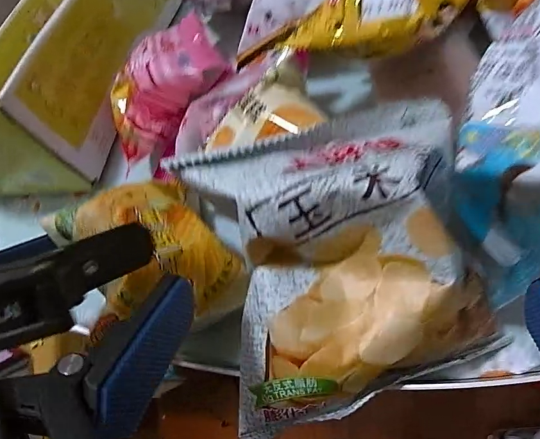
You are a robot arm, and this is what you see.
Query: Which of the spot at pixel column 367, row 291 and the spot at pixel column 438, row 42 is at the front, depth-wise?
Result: The spot at pixel column 367, row 291
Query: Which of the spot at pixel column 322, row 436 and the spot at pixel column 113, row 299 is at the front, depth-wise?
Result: The spot at pixel column 113, row 299
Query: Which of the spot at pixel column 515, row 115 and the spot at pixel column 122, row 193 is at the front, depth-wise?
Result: The spot at pixel column 515, row 115
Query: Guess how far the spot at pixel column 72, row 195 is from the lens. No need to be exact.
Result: 14 inches
